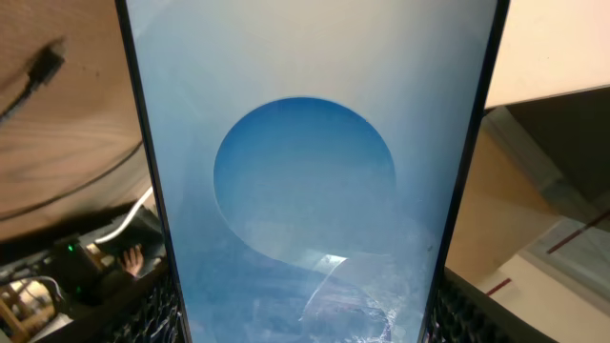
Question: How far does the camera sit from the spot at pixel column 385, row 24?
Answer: 6.2 centimeters

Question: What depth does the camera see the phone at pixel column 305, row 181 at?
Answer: 7.6 centimeters

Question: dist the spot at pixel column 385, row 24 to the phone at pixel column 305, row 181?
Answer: 3.9 centimeters

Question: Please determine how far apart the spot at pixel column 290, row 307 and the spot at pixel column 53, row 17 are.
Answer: 22.8 centimeters

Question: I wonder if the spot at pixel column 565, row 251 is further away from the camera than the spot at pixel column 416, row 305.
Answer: yes

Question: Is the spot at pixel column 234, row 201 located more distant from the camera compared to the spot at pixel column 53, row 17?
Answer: no

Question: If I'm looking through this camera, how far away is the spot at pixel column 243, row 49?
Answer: 6.5 centimeters

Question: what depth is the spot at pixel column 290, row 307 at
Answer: 8.9 centimeters

